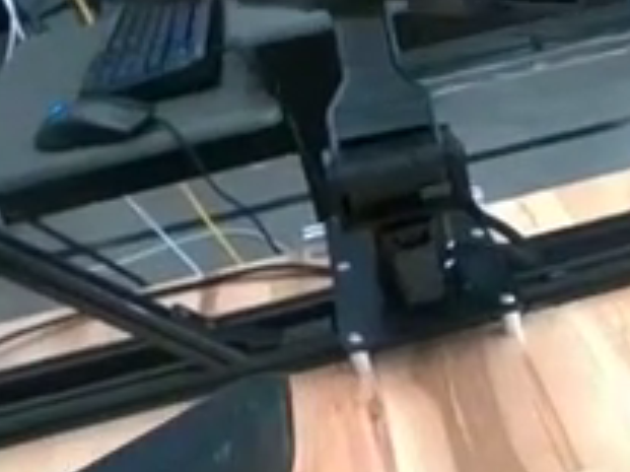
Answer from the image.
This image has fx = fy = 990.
In this picture, how far from the camera is the surface at (83, 89)? around 1.129 m
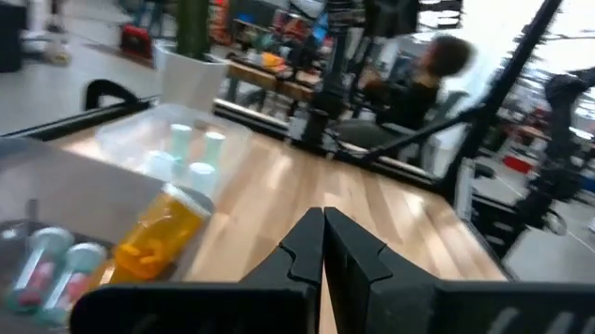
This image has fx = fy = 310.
In this picture, how far from the camera is the surface at (221, 35)? around 5.069 m
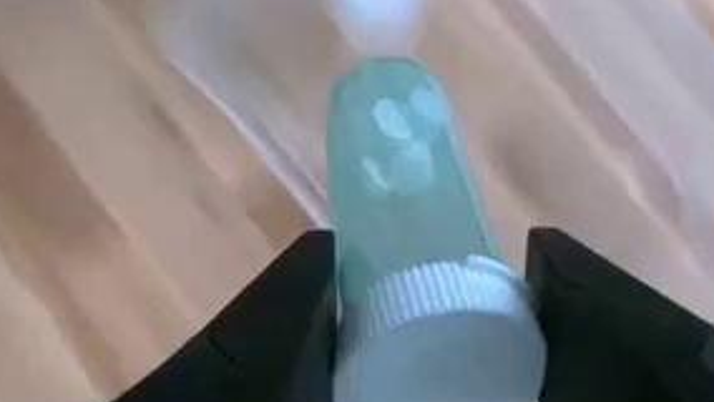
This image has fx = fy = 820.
In this picture, how far from the camera is the surface at (559, 378)? around 0.088 m
